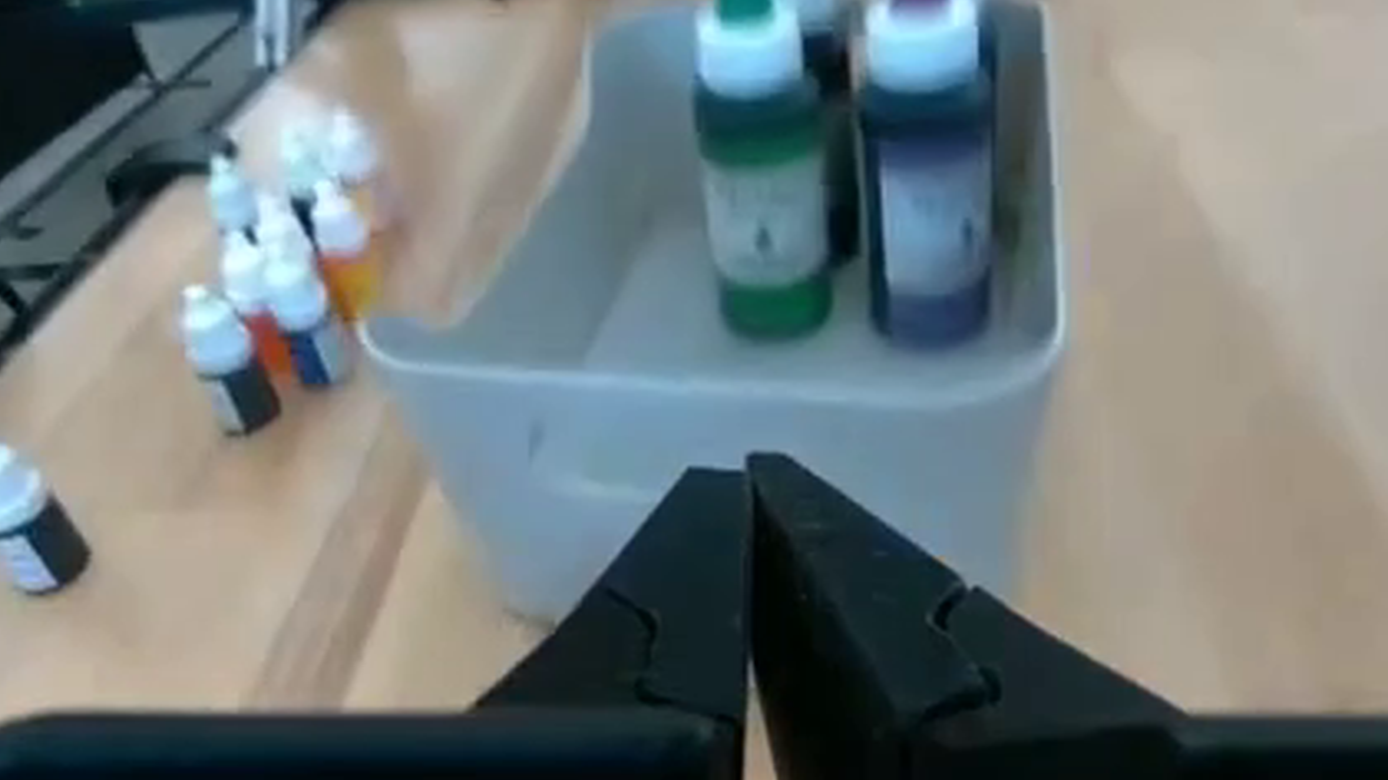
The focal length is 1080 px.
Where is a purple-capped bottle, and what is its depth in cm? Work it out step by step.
Pixel: (923, 77)
Opposite edges: (860, 120), (989, 120)
Size in the image = 989 − 860 = 129 px
Physical size ≈ 3.1 cm
Distance = focal length × physical size / size in the image = 1080 × 3.1 / 129 = 26.0 cm
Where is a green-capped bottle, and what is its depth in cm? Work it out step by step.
Pixel: (755, 94)
Opposite edges: (700, 130), (821, 116)
Size in the image = √((821 − 700)² + (130 − 116)²) = 122 px
Physical size ≈ 3.3 cm
Distance = focal length × physical size / size in the image = 1080 × 3.3 / 122 = 29.2 cm
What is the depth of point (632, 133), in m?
0.344
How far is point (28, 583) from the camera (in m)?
0.286
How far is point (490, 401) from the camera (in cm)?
20.2
